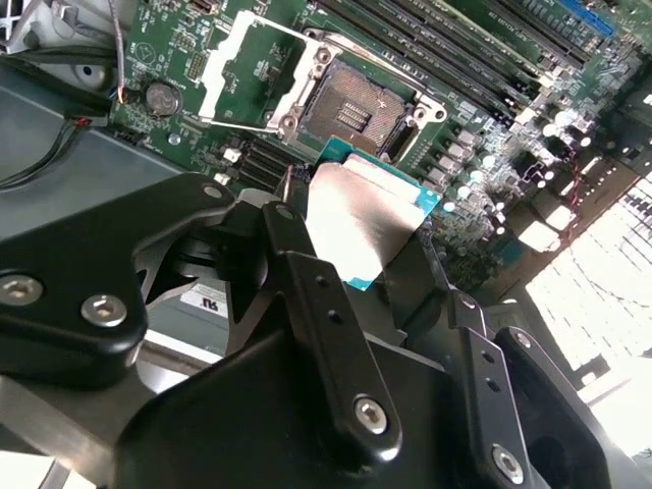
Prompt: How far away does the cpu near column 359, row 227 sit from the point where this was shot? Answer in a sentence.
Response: The cpu near column 359, row 227 sits about 14.9 centimeters away.

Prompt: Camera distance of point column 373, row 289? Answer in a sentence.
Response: Point column 373, row 289 sits about 30.3 centimeters away.

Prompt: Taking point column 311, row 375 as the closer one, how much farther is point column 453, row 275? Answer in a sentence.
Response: Depth difference is 26.4 centimeters.

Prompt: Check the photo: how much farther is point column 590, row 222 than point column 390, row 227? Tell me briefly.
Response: 11.1 centimeters.

